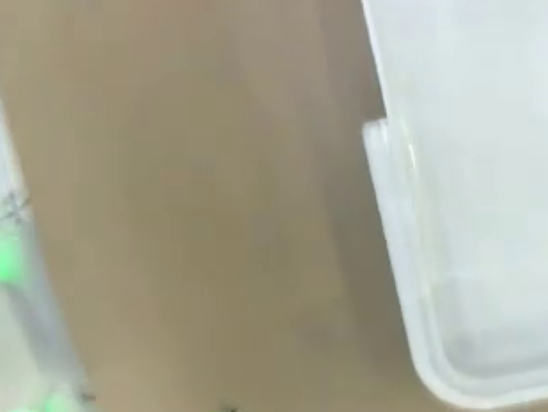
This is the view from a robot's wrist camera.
> What distance separates the spot at pixel [156, 331] from the camera in meters?
0.428
> Checking: how far is the spot at pixel [440, 134] from the spot at pixel [399, 18] in meters?
0.070
> Estimate depth: the spot at pixel [359, 80]. Use meters.
0.367
> How far is the spot at pixel [311, 361] from where the picture was taken in meters?
0.410
> What is the direct line distance between the spot at pixel [359, 80] and the spot at pixel [311, 361] in meters?
0.180
